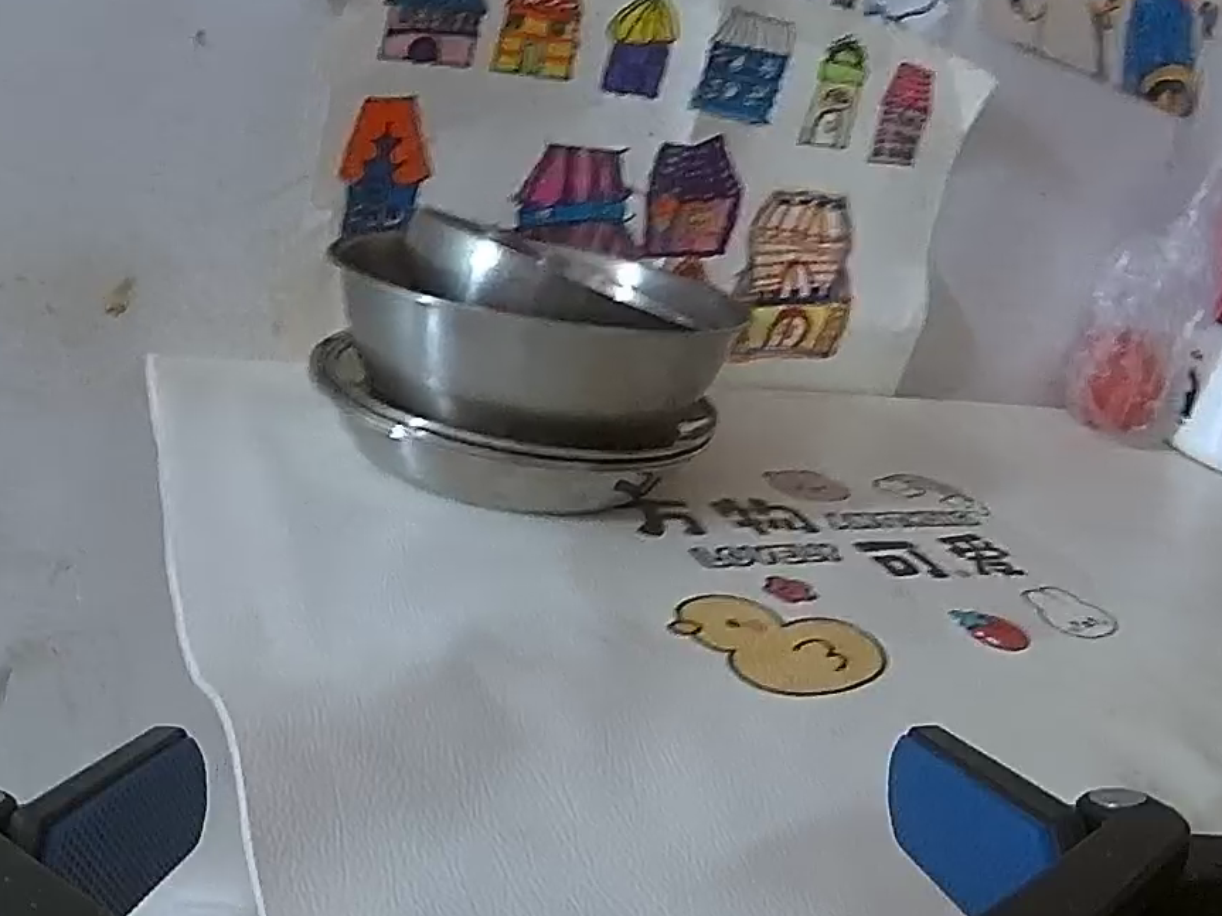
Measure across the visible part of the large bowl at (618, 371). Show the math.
Physical size ≈ 13.6 cm
Edge pixels: (349, 319), (714, 377)
Size in pixels = sqrt((714 - 349)^2 + (377 - 319)^2) = 370 px
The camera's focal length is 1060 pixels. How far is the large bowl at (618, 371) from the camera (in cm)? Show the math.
Distance = focal length * physical size / size in pixels = 1060 * 13.6 / 370 = 39.0 cm
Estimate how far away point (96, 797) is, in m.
0.104
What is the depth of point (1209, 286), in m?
0.603
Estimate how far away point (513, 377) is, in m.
0.364
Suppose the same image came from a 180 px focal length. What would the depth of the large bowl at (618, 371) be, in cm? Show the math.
Distance = focal length * physical size / size in pixels = 180 * 13.6 / 370 = 6.6 cm
